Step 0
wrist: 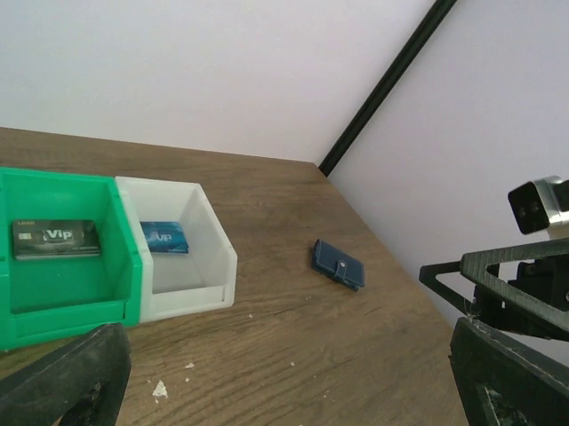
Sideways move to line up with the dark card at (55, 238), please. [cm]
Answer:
27.7 centimeters left
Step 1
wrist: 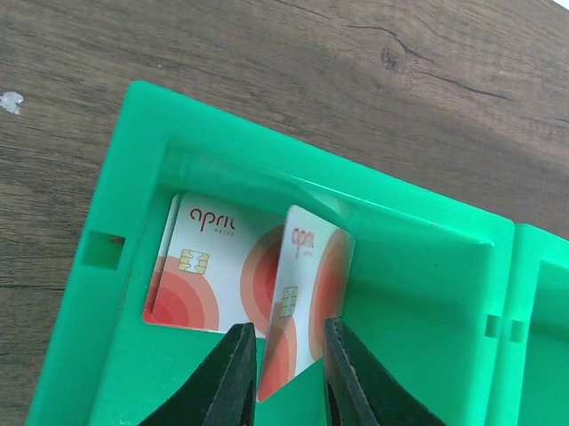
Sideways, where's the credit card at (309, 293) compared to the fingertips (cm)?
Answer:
0.7 centimeters right
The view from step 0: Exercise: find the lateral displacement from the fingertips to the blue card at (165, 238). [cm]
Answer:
17.9 centimeters left
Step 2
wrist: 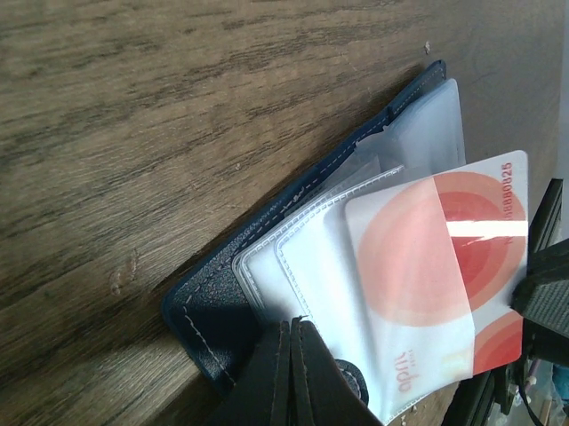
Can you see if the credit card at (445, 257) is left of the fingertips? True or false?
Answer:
False
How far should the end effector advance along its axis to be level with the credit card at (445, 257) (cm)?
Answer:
1.9 centimeters
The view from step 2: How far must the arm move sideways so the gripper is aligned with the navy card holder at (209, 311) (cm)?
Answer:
1.9 centimeters left
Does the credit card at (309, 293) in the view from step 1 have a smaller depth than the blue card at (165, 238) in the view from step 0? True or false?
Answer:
True
